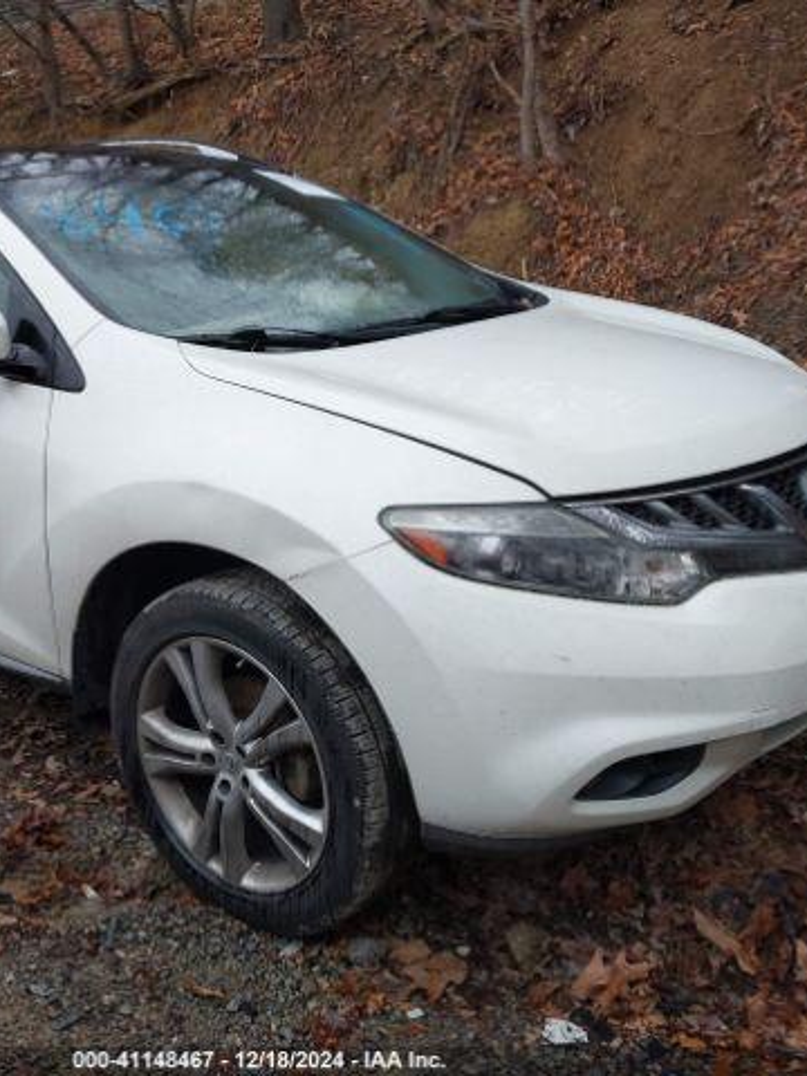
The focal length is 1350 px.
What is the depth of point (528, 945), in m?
2.994
